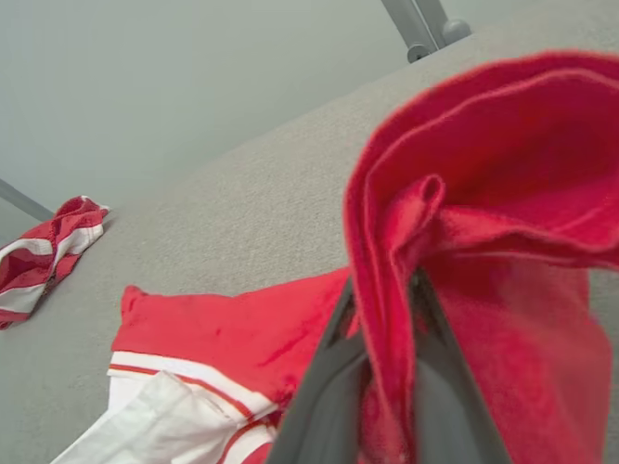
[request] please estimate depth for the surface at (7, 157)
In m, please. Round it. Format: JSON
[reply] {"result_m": 0.99}
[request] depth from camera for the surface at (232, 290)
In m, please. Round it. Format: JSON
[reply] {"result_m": 0.33}
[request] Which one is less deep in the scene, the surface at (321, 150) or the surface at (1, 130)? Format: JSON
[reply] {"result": "surface at (321, 150)"}
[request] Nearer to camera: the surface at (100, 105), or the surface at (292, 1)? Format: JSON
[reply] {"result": "surface at (292, 1)"}
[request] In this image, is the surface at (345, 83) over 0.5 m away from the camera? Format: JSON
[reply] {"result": true}
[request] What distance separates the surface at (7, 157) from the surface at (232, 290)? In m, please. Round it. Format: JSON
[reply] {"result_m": 0.87}
